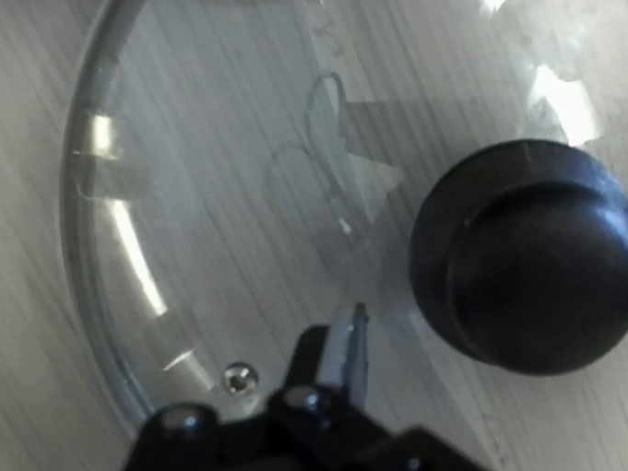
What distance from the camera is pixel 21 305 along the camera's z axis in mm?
222

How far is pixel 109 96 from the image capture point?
0.679 feet

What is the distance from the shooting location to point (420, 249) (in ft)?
0.532

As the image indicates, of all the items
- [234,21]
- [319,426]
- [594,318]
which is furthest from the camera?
[234,21]

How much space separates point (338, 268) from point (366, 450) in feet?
0.390

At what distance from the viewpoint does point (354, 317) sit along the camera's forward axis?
0.486 ft

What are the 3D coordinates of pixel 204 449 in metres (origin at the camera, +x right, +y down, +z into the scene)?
(-0.016, 0.032, 0.104)

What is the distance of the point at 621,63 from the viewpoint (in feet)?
0.629

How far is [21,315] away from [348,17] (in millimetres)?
134

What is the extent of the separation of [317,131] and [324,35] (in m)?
0.027

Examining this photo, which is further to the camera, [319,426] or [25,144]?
[25,144]

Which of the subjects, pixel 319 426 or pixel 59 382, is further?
pixel 59 382

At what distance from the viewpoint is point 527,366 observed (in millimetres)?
149

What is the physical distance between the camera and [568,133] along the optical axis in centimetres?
19.7

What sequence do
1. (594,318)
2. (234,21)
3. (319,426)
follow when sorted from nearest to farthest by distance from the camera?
1. (319,426)
2. (594,318)
3. (234,21)

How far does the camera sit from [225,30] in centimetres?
20.0

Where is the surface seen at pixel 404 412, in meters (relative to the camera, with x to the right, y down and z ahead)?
(0.030, 0.059, 0.221)

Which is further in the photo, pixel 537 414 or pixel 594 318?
pixel 537 414

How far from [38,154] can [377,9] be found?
0.350ft

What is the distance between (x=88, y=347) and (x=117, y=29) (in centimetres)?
9.4

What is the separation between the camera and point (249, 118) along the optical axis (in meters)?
0.205

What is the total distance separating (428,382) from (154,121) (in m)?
0.116

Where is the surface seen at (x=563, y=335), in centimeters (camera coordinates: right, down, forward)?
(5.5, 2.2, 14.3)
